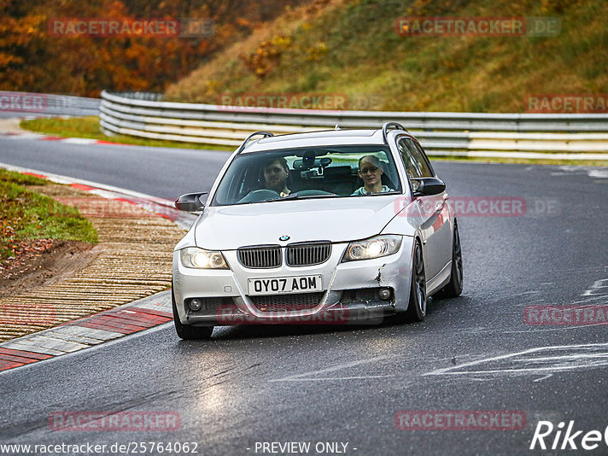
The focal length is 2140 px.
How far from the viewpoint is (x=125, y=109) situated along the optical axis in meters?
62.1

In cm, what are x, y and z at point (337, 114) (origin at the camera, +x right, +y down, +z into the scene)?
(85, -287, 5378)

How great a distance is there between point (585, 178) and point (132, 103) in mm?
23707

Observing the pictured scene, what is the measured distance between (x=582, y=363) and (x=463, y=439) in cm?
305

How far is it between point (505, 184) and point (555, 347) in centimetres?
2398

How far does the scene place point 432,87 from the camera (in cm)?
6944

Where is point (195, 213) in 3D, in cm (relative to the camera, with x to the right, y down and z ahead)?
(-161, -21, 3162)

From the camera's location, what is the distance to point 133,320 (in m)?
19.0

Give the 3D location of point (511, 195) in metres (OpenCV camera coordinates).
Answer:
(3.46, -0.55, 35.57)

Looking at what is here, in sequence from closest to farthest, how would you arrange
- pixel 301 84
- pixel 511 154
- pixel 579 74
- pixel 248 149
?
pixel 248 149 < pixel 511 154 < pixel 579 74 < pixel 301 84

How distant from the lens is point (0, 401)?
1394 cm

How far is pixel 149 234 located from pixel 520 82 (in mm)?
37051

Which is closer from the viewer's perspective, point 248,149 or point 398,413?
point 398,413

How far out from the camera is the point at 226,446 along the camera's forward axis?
11.0 meters

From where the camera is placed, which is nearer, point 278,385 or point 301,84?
point 278,385

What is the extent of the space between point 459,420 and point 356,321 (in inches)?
217

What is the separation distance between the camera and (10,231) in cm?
2795

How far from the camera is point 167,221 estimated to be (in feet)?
98.8

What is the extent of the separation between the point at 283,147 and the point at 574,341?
16.4 ft

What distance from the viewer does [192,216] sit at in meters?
31.4

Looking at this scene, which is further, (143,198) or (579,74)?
(579,74)

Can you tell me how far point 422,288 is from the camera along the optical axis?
17157 mm

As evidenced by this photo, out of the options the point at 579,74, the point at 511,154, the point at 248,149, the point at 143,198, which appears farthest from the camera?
the point at 579,74
